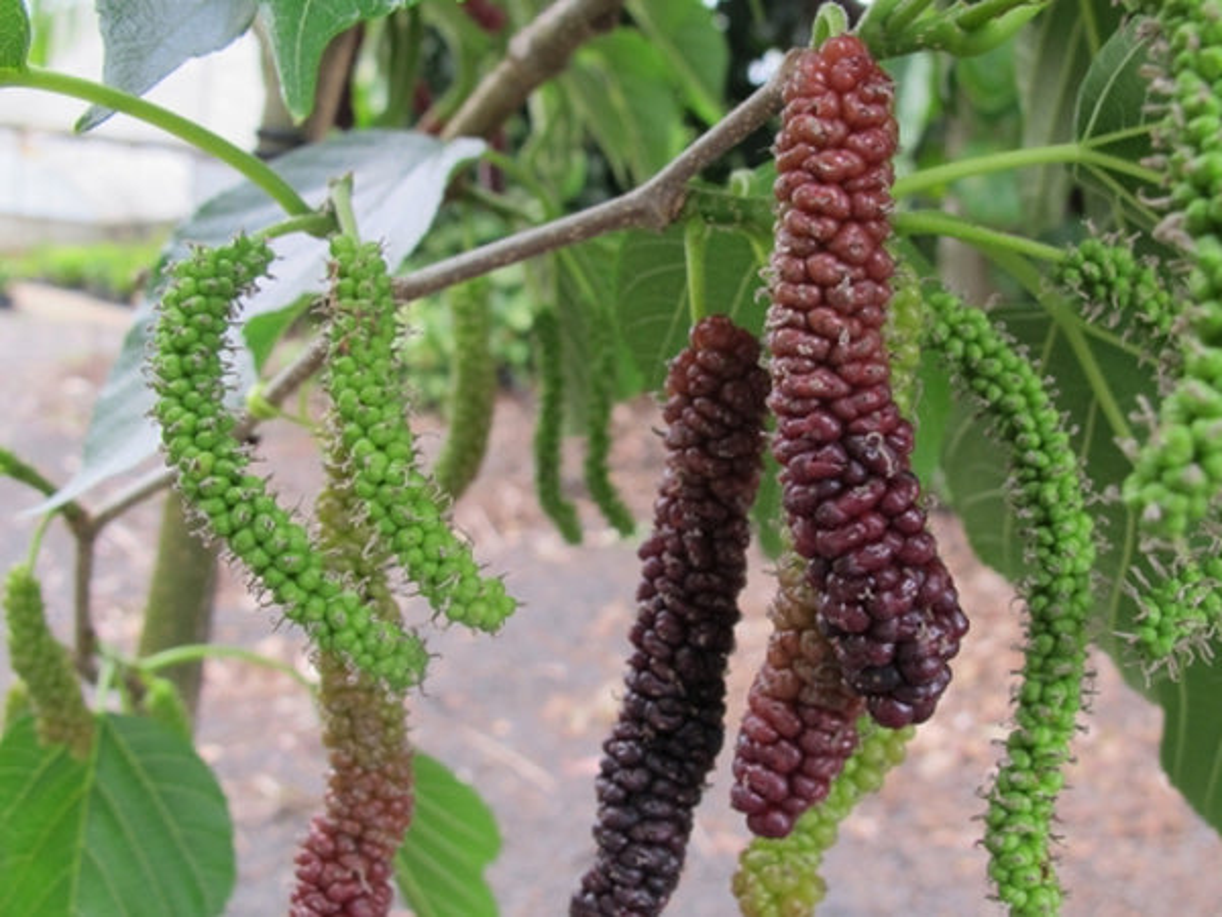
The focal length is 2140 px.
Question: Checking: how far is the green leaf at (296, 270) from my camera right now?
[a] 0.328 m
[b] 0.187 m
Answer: a

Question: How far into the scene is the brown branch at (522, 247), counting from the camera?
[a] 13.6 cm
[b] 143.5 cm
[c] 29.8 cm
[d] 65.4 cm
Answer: c

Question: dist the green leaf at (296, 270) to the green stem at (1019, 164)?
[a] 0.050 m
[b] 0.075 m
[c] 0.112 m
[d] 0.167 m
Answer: c

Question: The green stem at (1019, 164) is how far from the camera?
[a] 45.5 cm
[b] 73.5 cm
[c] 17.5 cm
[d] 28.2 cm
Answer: d

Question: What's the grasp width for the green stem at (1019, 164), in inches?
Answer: 0.1 in

